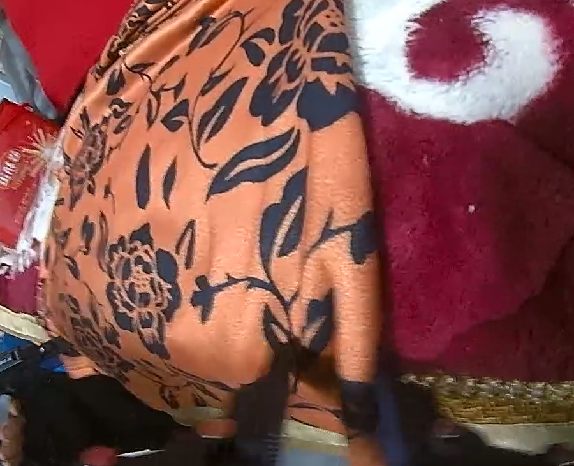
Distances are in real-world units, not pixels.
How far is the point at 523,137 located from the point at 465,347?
0.190ft

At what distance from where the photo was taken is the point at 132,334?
0.199 metres

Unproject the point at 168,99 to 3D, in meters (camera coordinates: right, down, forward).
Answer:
(-0.063, -0.069, 0.191)

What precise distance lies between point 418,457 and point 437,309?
43mm

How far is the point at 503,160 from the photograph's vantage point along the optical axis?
8.8 centimetres

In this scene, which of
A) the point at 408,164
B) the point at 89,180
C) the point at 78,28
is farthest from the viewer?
the point at 78,28

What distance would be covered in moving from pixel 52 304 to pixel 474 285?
1.216 feet

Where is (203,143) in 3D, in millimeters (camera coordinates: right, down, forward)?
(-34, -36, 157)

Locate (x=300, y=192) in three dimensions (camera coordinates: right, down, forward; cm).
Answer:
(0.4, -1.2, 11.3)

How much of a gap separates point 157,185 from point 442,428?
159 millimetres

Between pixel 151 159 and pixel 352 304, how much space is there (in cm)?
13.9

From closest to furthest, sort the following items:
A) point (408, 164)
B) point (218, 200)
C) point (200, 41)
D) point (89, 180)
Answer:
point (408, 164), point (218, 200), point (200, 41), point (89, 180)

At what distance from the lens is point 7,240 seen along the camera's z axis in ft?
2.480

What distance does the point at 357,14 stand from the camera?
0.127 m

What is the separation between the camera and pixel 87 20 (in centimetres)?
68.3

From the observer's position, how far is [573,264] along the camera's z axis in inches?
2.99

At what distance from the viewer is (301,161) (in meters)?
0.114

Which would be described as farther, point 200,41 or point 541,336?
point 200,41

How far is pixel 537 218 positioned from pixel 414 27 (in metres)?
0.072

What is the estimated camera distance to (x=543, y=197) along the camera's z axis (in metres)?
0.081

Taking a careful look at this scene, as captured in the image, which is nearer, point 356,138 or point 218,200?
point 356,138

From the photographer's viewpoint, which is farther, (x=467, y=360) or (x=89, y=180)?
(x=89, y=180)

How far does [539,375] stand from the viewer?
0.080 m
